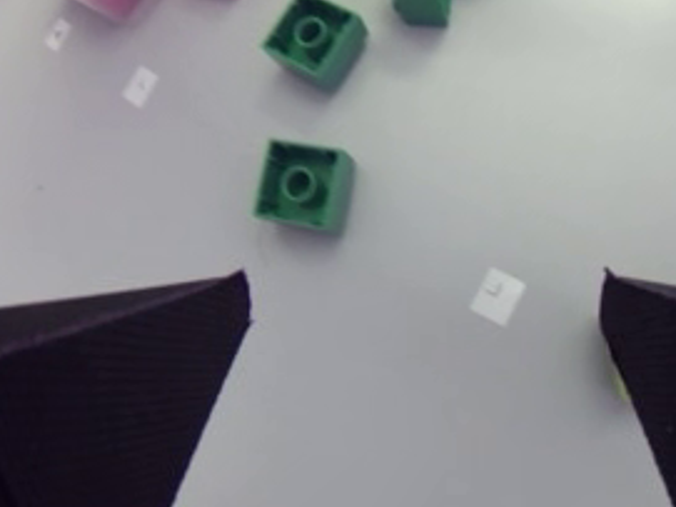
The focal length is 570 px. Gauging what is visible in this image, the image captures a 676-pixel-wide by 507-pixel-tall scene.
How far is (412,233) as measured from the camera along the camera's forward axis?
8.79 inches

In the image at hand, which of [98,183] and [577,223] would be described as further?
[98,183]

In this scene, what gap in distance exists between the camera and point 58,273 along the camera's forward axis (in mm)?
276

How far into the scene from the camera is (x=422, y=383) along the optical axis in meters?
0.22

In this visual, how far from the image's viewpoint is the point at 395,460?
21.9 centimetres

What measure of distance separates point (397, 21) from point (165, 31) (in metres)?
0.12

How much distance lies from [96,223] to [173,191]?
0.05 metres

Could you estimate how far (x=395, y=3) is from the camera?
0.21m

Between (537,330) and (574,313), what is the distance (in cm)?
1.6

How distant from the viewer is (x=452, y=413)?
0.21 metres

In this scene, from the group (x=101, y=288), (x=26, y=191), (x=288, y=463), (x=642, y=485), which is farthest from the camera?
(x=26, y=191)

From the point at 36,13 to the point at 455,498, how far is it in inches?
13.97

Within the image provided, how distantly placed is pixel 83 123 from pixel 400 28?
176 millimetres

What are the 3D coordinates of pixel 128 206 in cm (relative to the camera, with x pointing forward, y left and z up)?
(26.5, 10.3, 2.0)

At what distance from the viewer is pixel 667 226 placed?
193 mm

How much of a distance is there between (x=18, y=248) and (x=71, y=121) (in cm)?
7.8

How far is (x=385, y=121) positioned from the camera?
0.754ft

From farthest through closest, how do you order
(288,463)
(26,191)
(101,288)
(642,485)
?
(26,191) > (101,288) > (288,463) > (642,485)

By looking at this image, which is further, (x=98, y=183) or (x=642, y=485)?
(x=98, y=183)

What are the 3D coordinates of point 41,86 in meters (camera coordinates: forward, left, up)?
(0.294, 0.180, 0.089)

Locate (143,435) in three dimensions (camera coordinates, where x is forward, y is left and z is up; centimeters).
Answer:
(7.5, 2.8, -2.7)

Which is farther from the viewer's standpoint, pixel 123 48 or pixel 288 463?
pixel 123 48

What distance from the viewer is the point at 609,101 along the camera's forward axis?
0.20m
